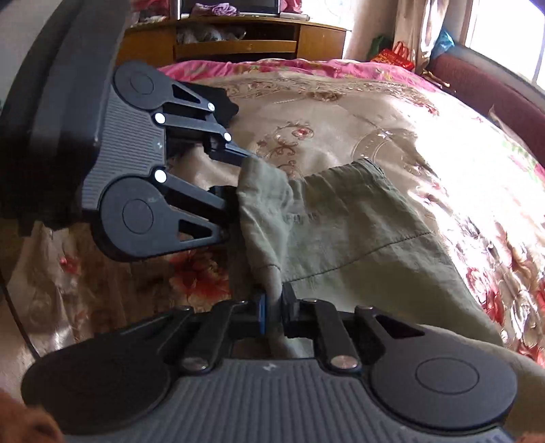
1. Looking at this photo, what's the depth of pixel [382, 26] (m)?
1.679 meters
2. Please tell me the depth of pixel [280, 424] as seen from the camera. Answer in m.
0.037 meters
3. Report the depth value at pixel [201, 39]. Answer in m.
0.897 meters
4. distance from camera to pixel [89, 275] (m)?
0.176 meters
5. Distance from camera: which is greater, pixel [277, 179] or pixel [256, 31]?
pixel [256, 31]
6. Find the depth of pixel [194, 31]. Answer in m.
0.874 meters
7. I'd like to know the distance between pixel [89, 275] and pixel [256, 31]. Answer in m.
1.375 meters
